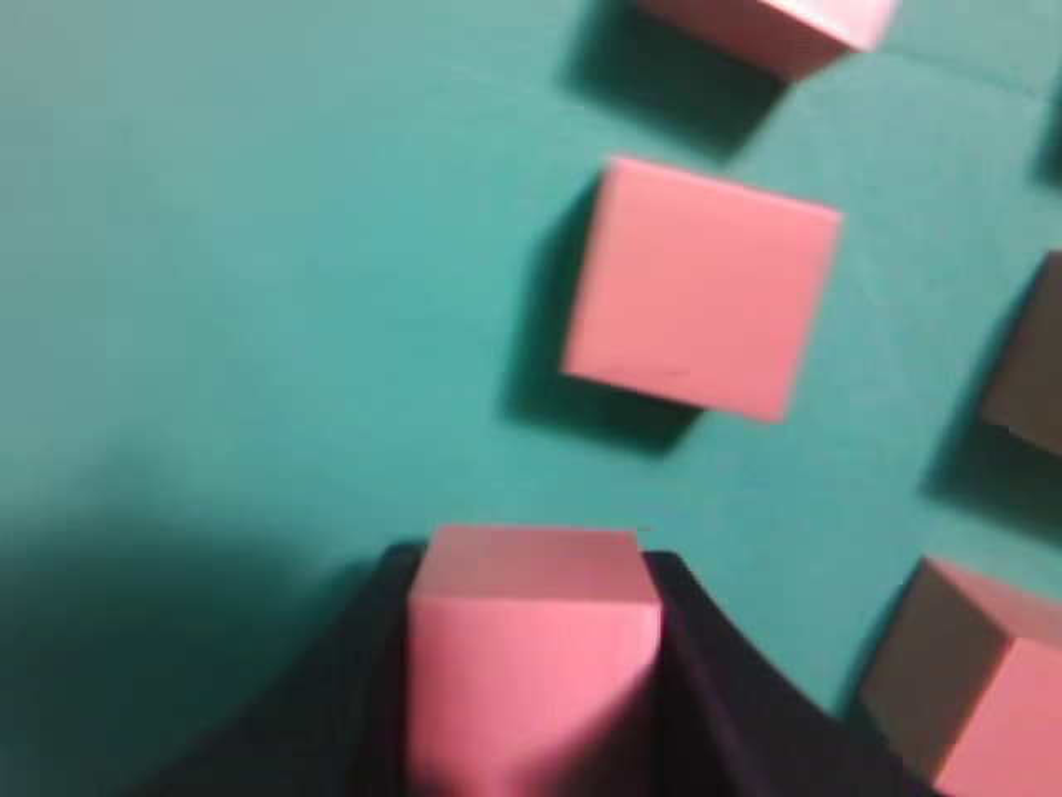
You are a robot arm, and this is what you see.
### After a horizontal flip of the image, would the block located at (706, 269) sit on the right side of the small matte tan-faced cube located at (1023, 399)?
yes

### If someone looks at a mirrored copy of this photo, which side, left or right, should they search for the block located at (706, 269)?
left

### Cutting away the image from the bottom up, is the small matte tan-faced cube located at (1023, 399) gone before the block located at (706, 269)?
yes

